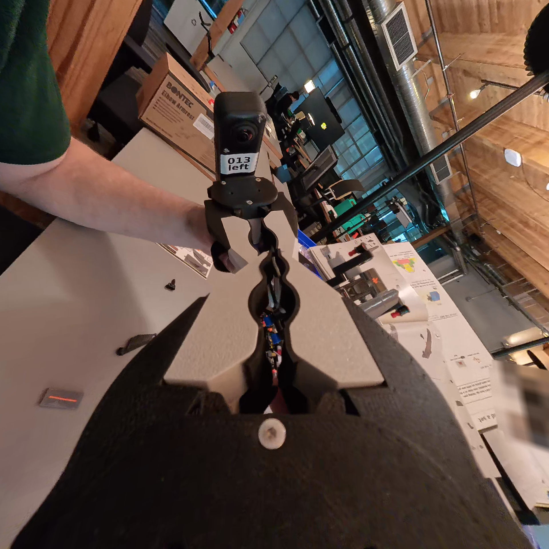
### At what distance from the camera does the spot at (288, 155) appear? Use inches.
Somewhere near 166.5 inches.

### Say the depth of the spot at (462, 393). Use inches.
The spot at (462, 393) sits about 17.4 inches away.

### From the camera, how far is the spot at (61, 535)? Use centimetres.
Looks like 3.7 centimetres.

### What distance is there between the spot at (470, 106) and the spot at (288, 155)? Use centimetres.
Around 342.1 centimetres.

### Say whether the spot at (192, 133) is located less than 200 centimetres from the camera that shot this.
yes

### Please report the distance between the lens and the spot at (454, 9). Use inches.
It's roughly 129.0 inches from the lens.

